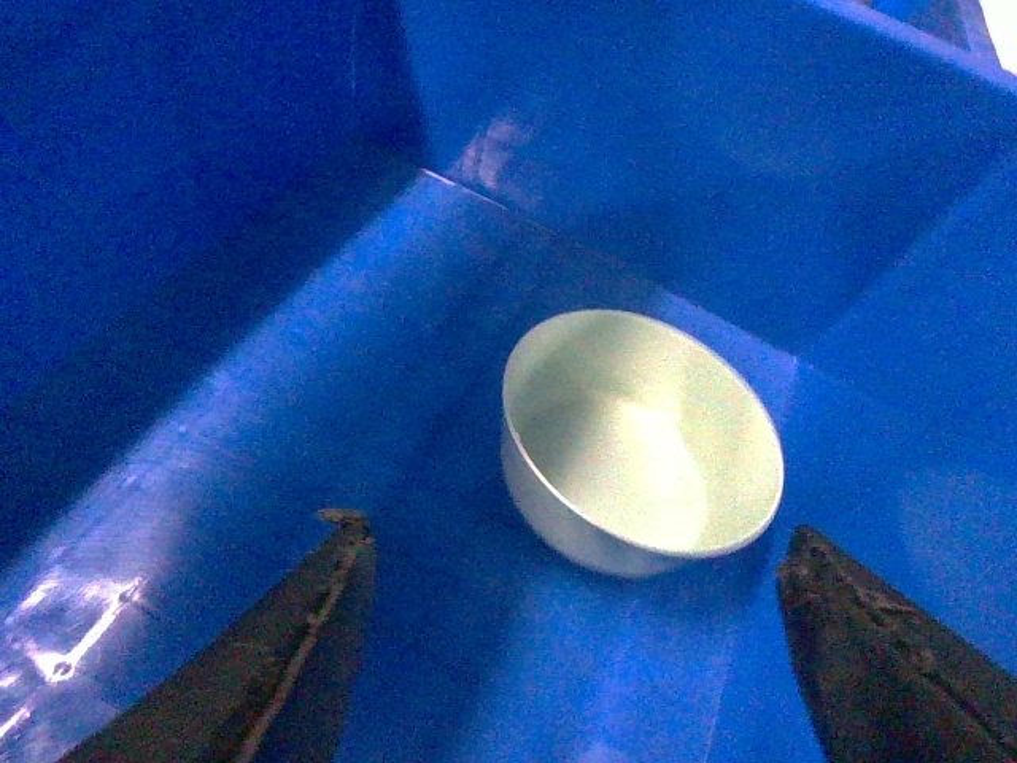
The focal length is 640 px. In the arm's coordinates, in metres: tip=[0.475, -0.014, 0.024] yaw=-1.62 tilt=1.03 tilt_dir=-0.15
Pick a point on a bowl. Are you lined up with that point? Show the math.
Bowl: pixel (644, 460)
Going straight down, the gripper lands at: (474, 655)
Gap right in the picture ≈ 0.079 m
Gap up in the picture ≈ 0.092 m
Picture right, in the arm's axes = (cos(yaw), sin(yaw)) = (cos(-1.62), sin(-1.62)) = (-0.049, -0.999)
Picture up, in the arm's axes = (-sin(yaw), cos(yaw)) = (0.999, -0.049)
Move = gap right × picture right + gap up × picture up = 0.079 × (-0.049, -0.999) + 0.092 × (0.999, -0.049) = (0.088, -0.083) m
Goal = tip + move = (0.475, -0.014) + (0.088, -0.083) = (0.563, -0.097) m
Length of the move = √(0.088² + (-0.083)²) = 0.121 m
Lined up (within 0.02 m)? 0.121 ≥ 0.02, so no
